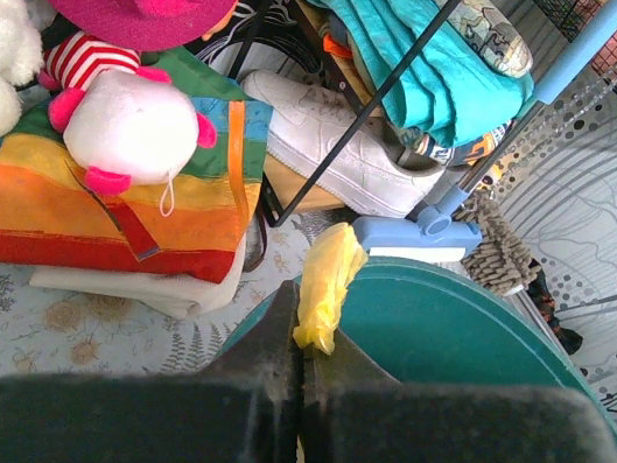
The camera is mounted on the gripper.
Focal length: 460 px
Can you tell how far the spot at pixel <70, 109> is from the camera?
43.8 cm
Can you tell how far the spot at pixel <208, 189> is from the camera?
50.6 cm
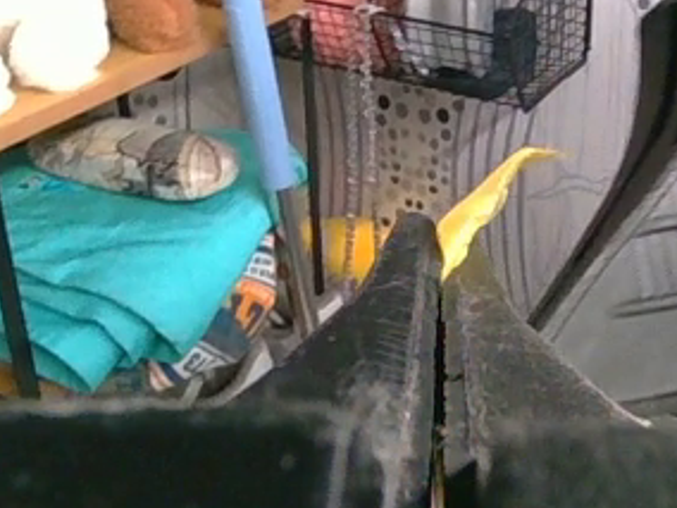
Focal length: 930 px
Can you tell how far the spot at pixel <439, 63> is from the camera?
69.4 cm
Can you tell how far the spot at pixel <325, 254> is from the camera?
86.6 cm
